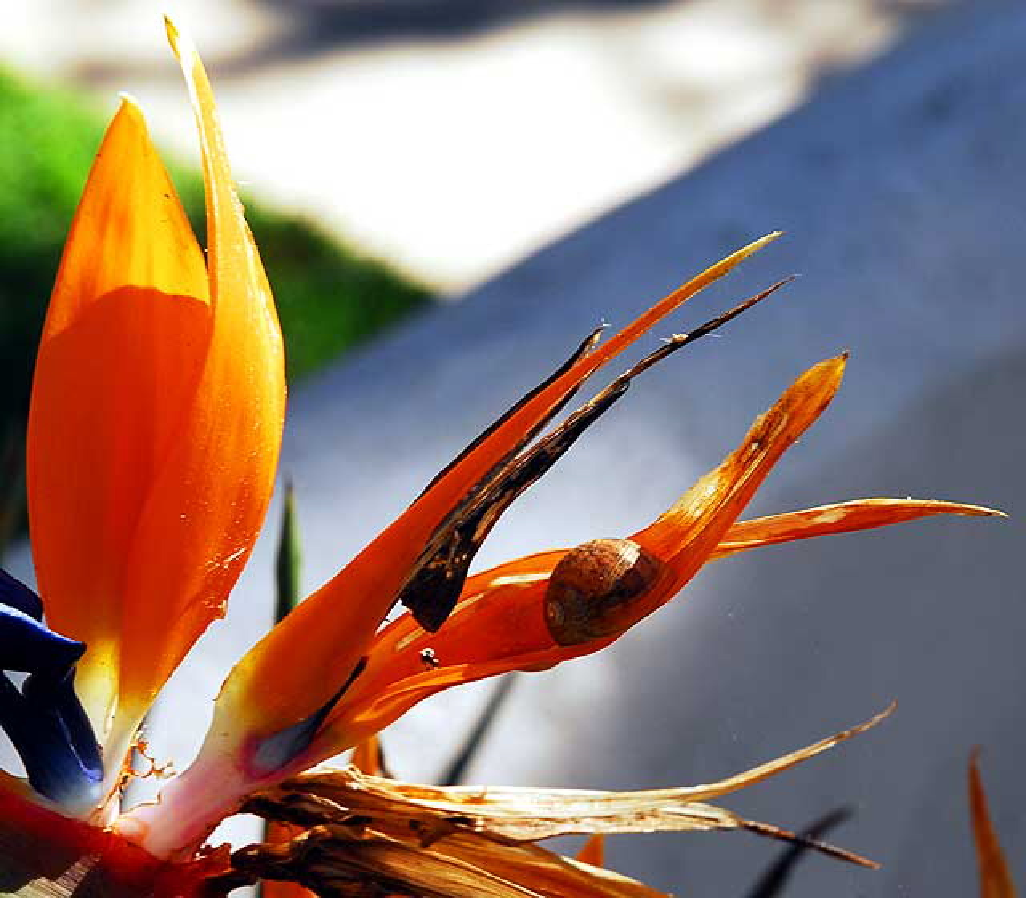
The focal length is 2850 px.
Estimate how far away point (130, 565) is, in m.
0.40
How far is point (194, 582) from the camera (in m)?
0.40
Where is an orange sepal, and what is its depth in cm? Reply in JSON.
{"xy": [207, 440], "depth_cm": 39.6}
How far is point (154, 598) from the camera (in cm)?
40.0
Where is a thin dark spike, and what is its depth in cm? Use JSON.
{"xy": [512, 481], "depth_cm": 38.2}
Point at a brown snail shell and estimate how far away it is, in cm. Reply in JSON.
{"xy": [598, 589], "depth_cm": 37.8}
